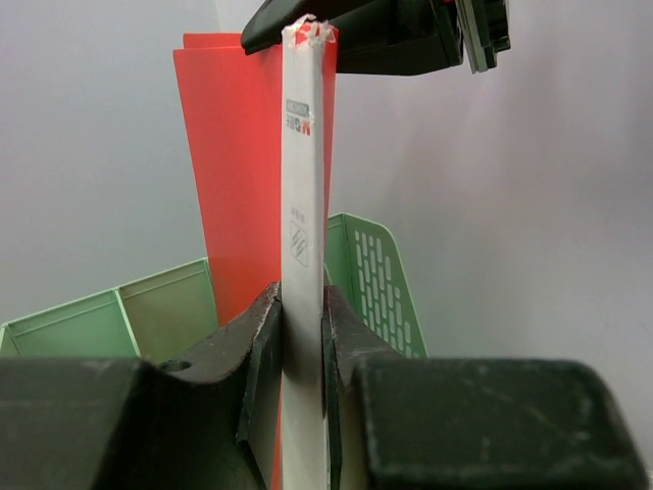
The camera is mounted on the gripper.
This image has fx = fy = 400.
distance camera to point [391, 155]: 18.6 inches
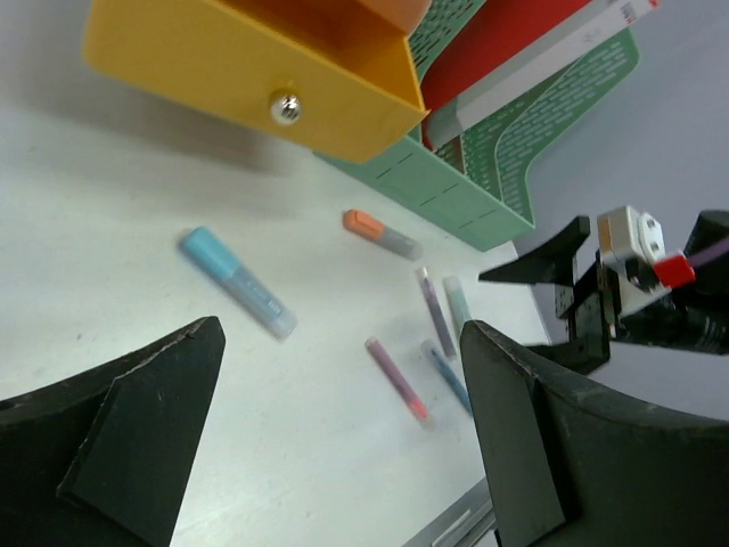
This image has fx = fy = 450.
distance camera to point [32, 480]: 2.5 inches
